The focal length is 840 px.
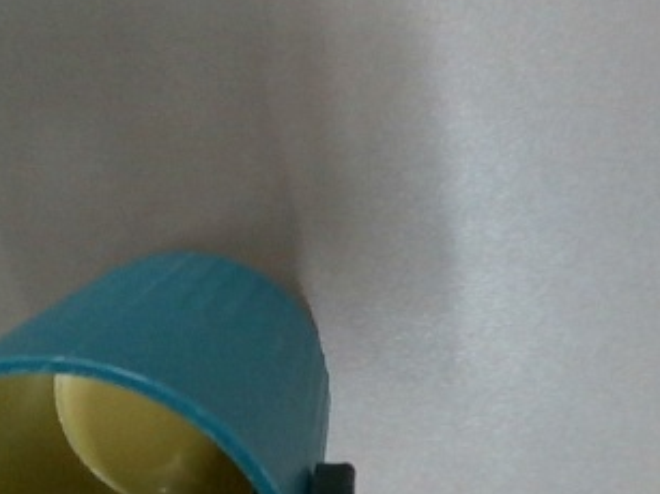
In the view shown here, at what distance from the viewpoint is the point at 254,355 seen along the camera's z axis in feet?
0.547

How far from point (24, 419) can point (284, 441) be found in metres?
0.085

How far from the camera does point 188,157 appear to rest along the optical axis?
0.734 ft

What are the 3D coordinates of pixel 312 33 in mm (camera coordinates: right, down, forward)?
(-4, -56, 217)

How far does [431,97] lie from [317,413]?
0.288 ft

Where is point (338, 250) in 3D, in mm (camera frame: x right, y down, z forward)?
(3, 1, 229)

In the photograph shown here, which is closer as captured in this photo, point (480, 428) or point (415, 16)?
point (415, 16)

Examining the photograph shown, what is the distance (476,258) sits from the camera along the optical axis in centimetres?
22.9

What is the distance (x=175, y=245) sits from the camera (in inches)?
8.99

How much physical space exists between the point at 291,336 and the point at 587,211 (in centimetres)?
8.9

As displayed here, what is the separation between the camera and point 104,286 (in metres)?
0.195

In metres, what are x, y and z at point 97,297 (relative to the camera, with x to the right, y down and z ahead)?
(-0.049, 0.011, 0.178)

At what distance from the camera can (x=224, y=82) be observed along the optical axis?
22.0cm

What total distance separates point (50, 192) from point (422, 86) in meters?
0.104

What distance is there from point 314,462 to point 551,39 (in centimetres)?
12.6

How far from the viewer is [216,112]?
221mm

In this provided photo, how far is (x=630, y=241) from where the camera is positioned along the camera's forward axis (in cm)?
22.8

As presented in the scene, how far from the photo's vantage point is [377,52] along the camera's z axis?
0.218m

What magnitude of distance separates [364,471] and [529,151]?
0.335ft
